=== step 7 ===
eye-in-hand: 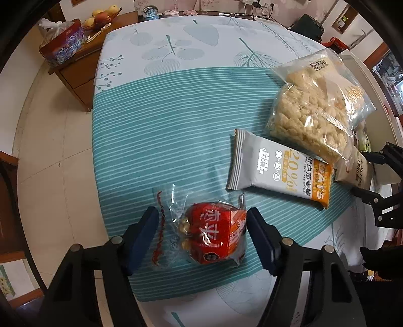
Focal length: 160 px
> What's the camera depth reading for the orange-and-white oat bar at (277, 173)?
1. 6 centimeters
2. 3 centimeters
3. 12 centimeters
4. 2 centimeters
3
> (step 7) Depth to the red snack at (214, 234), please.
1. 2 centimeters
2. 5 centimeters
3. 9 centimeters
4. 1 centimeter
3
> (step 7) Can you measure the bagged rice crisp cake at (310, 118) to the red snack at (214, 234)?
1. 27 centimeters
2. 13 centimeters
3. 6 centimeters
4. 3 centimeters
2
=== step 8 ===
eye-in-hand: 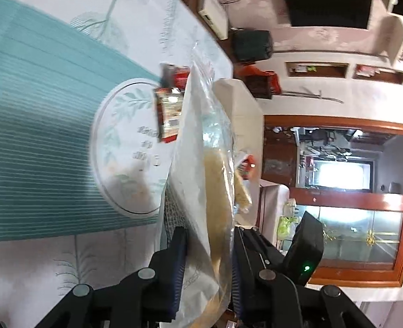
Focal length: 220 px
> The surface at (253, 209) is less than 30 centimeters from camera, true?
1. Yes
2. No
2
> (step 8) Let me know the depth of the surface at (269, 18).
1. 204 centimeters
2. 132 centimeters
2
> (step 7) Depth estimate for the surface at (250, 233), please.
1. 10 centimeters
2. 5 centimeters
1
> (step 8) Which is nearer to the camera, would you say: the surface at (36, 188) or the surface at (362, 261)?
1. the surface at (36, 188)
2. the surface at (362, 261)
1
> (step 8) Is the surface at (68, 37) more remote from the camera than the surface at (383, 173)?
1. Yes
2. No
2
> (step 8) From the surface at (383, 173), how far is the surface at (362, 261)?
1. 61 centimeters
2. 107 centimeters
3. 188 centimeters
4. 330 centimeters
3
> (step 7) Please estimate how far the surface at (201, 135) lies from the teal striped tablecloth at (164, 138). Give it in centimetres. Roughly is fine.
3 centimeters.
